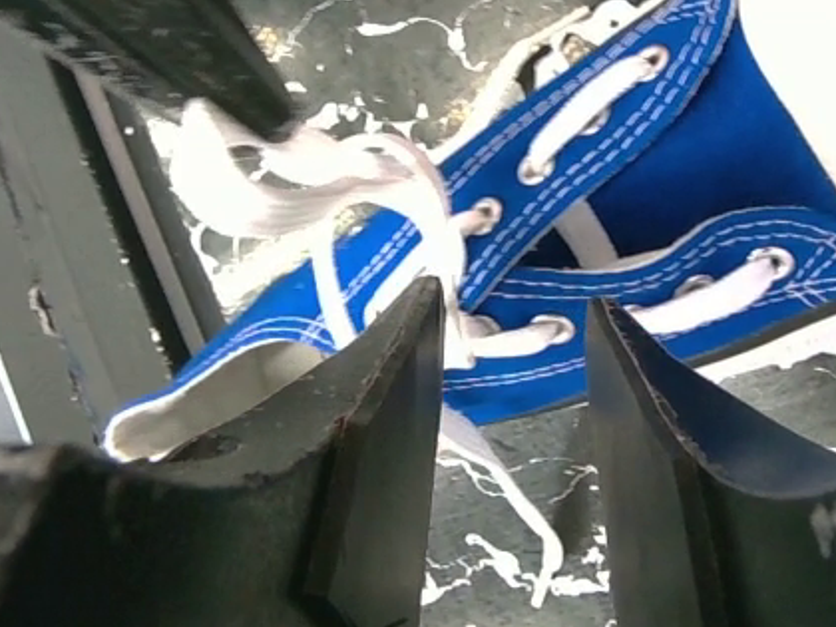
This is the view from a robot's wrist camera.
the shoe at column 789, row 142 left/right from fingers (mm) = right: 56
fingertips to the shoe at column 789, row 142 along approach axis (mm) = 29
